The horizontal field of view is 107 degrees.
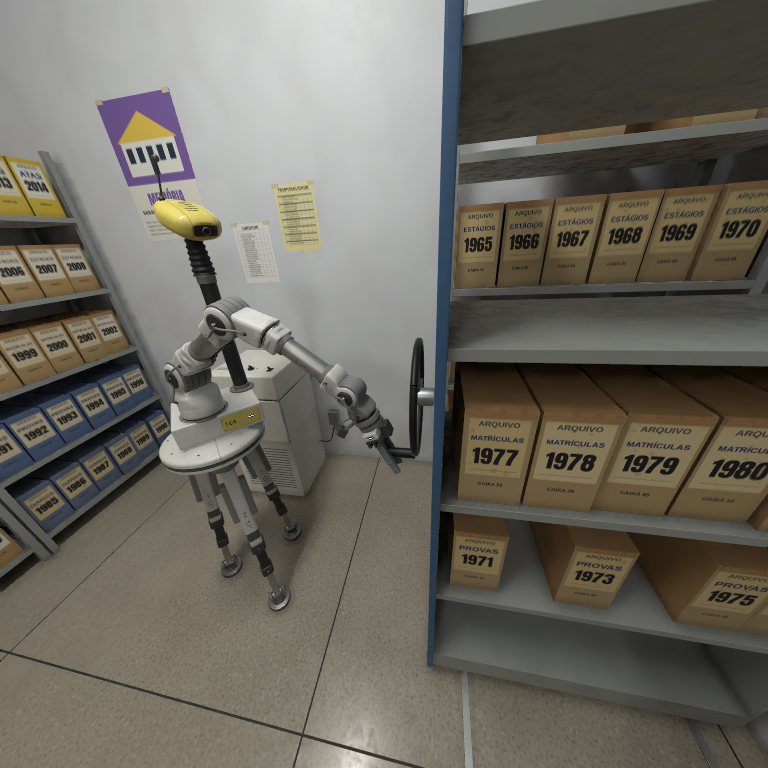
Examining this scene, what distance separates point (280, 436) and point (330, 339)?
0.63 meters

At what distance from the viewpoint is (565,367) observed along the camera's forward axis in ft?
2.22

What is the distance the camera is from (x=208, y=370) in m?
0.91

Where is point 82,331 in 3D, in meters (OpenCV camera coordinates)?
(-1.770, -0.308, 1.647)

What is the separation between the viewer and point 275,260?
1.55 metres

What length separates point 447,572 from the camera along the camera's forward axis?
2.861 feet

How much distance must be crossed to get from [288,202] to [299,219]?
0.09m

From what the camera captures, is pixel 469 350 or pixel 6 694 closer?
pixel 469 350

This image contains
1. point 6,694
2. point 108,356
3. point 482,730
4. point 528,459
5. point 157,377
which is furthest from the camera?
point 157,377

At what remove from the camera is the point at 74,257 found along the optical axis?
1607 mm

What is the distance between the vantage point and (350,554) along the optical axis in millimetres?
1446

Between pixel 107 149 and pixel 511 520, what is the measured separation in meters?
2.57

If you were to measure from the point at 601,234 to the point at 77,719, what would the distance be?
2.39 metres

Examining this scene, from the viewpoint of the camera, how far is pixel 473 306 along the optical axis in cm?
73.9

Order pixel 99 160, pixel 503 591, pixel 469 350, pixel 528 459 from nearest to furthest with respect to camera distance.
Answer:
pixel 469 350
pixel 528 459
pixel 503 591
pixel 99 160

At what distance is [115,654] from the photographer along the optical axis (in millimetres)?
1138

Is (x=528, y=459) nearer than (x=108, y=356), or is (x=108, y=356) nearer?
(x=528, y=459)

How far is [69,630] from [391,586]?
1412 mm

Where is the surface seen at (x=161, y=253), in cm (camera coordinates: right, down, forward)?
(-130.8, -76.7, 165.0)

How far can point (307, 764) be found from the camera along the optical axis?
86.9 cm

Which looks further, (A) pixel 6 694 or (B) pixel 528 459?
(A) pixel 6 694

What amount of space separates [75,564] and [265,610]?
3.716 feet

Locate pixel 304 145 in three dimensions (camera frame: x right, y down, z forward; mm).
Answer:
(-364, -1093, 1286)
